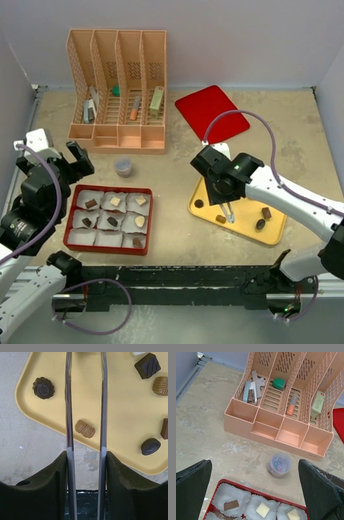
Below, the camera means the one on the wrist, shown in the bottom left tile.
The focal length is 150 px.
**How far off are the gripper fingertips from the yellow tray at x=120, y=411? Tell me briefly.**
Around 0.126 meters to the yellow tray at x=120, y=411.

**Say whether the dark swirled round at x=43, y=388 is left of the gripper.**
yep

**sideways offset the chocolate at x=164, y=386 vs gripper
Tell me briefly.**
0.112 meters to the right.

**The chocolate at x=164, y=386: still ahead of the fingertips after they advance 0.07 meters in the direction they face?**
yep

